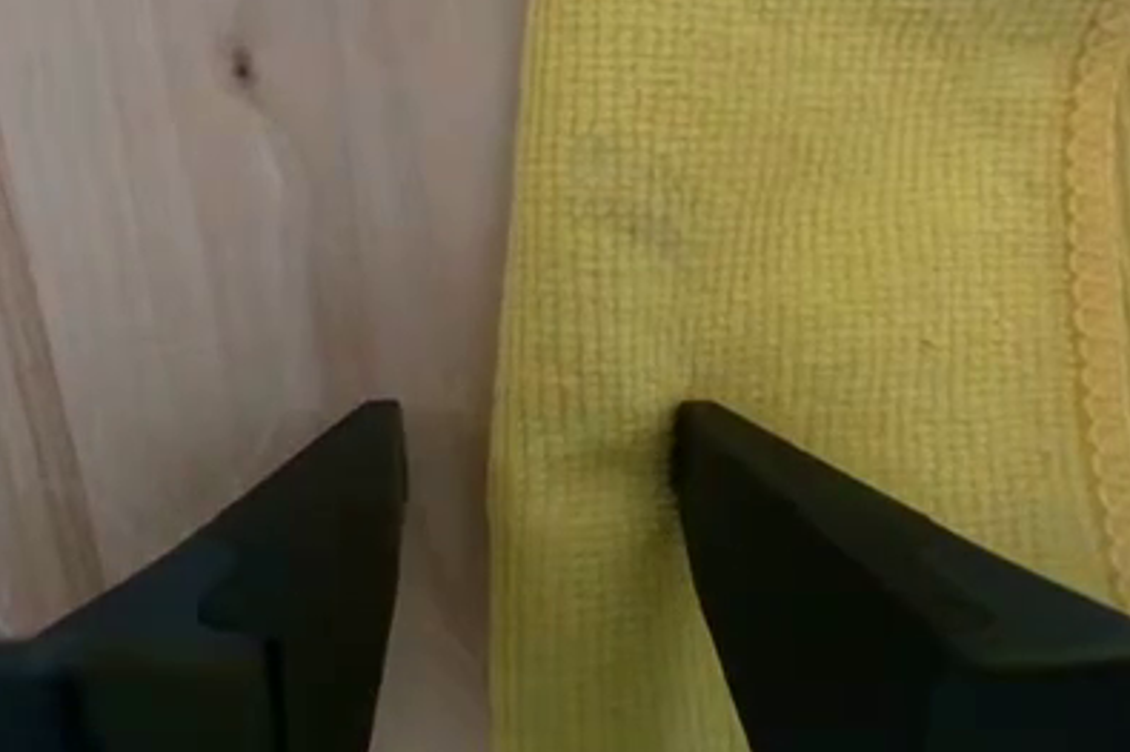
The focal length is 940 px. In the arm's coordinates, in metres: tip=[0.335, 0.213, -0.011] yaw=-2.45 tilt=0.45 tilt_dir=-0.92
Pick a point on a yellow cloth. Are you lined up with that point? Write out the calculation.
Yellow cloth: at (951, 150)
Spot straight below the gripper: (566, 444)
Offset right in the picture ≈ 0.045 m
Offset up in the picture ≈ 0.034 m
Picture right, in the arm's axes = (cos(yaw), sin(yaw)) = (cos(-2.45), sin(-2.45)) = (-0.770, -0.638)
Picture up, in the arm's axes = (-sin(yaw), cos(yaw)) = (0.638, -0.770)
Move = offset right · picture right + offset up · picture up = 0.045 · (-0.770, -0.638) + 0.034 · (0.638, -0.770) = (-0.013, -0.055) m
Target = tip + move = (0.335, 0.213) + (-0.013, -0.055) = (0.322, 0.158) m
Length of the move = √((-0.013)² + (-0.055)²) = 0.057 m
Lined up (within 0.02 m)? 0.057 ≥ 0.02, so no
